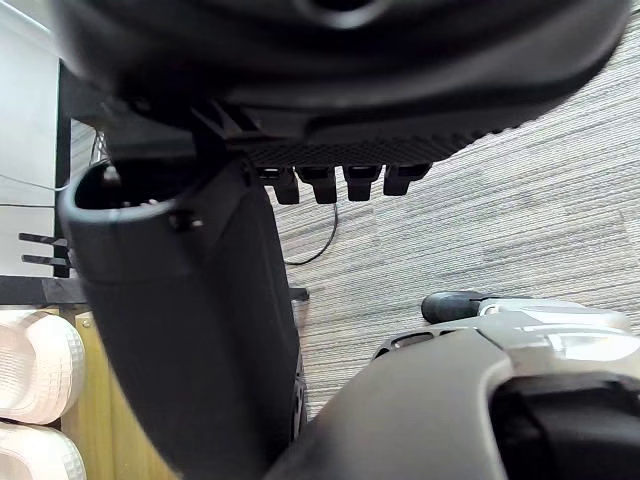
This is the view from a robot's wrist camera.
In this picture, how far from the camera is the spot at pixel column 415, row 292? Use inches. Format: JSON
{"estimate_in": 22.7}
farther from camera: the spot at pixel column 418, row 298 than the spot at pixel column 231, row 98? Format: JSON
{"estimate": true}
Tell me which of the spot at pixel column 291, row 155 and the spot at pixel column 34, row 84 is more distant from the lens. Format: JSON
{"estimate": "spot at pixel column 34, row 84"}
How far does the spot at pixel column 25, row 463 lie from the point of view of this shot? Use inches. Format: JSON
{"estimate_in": 8.3}
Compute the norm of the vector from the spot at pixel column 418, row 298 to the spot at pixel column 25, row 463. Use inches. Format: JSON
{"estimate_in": 21.3}
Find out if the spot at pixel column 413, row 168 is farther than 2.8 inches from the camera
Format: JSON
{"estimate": true}
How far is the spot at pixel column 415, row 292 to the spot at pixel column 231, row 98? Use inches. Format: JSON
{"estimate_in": 22.6}
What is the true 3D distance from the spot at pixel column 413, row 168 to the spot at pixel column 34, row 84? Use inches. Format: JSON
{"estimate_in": 61.8}
